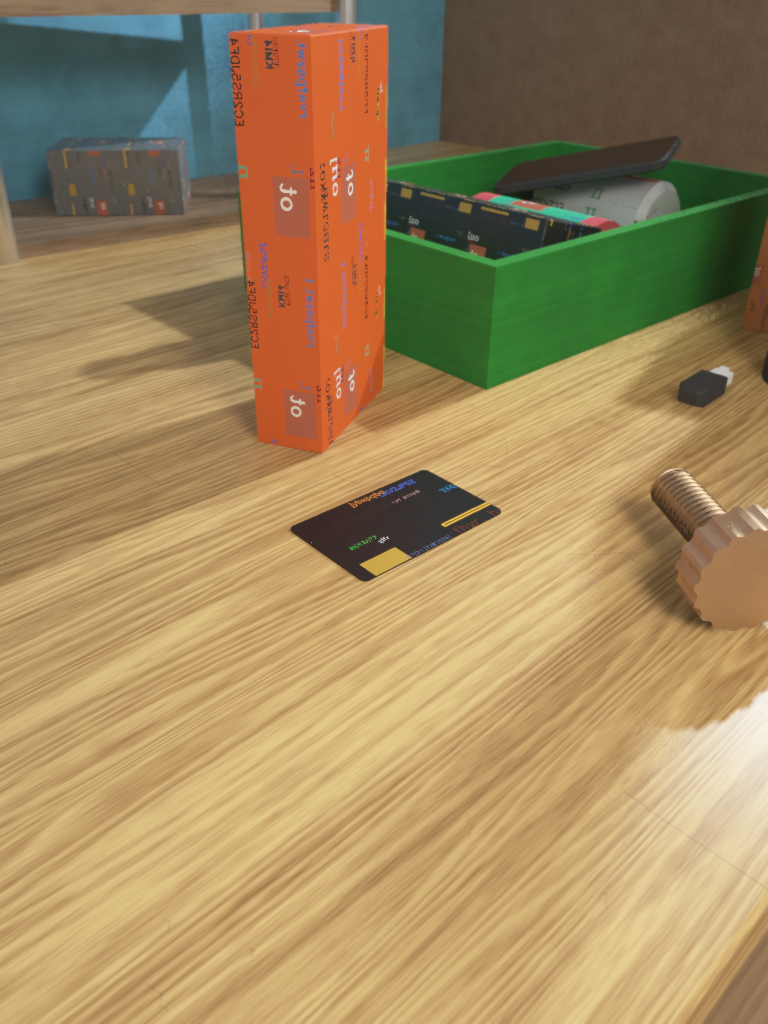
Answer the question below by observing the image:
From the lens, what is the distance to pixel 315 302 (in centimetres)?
41.4

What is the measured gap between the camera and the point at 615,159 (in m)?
0.716

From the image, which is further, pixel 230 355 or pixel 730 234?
pixel 730 234

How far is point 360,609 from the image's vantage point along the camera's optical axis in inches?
13.60

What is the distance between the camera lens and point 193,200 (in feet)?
2.976

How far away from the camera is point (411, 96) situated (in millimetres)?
1248

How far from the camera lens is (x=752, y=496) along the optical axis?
424mm

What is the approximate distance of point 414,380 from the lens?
1.774 ft

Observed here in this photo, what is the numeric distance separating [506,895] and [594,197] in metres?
0.647

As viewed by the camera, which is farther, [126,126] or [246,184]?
[126,126]

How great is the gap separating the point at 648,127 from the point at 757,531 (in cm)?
92.9

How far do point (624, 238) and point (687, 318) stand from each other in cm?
11.2

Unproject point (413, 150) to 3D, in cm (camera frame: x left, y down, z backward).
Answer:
(-4.2, -51.7, -124.4)

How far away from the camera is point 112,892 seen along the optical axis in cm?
23.8

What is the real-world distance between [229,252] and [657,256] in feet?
1.246

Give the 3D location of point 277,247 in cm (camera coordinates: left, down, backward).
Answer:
(5.0, -12.4, -40.6)

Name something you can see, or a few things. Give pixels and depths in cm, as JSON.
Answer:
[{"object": "bolt", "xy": [717, 552], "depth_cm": 31.4}, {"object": "plug", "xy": [704, 386], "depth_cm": 50.8}]

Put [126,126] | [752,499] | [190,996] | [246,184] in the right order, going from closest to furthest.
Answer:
[190,996] < [246,184] < [752,499] < [126,126]
